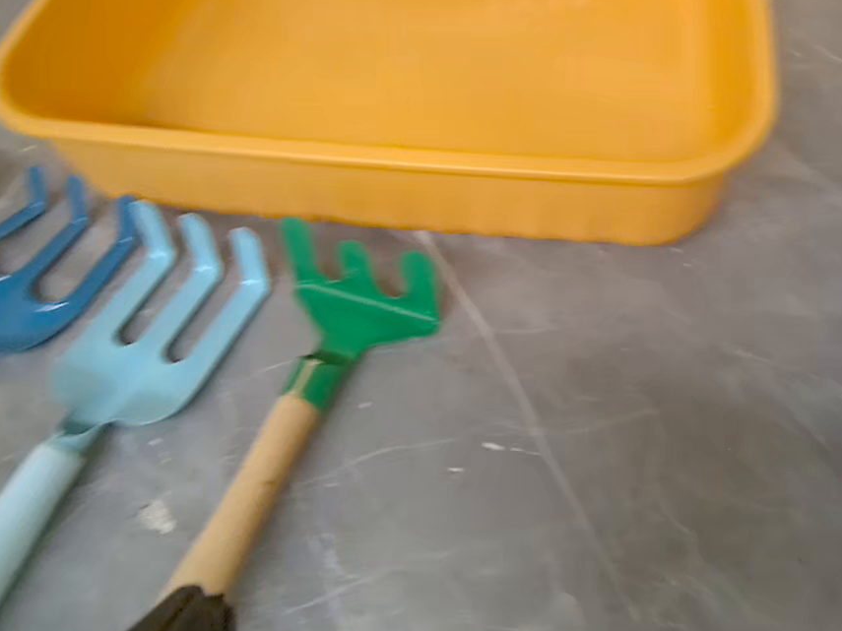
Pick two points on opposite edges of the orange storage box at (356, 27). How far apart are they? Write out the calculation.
Real span ≈ 37.1 cm
Edges: (29, 7), (772, 53)
Span in the image = √((772 − 29)² + (53 − 7)²) = 744 px
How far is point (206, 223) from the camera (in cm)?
32.1
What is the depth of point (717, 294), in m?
0.317
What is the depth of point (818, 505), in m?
0.266
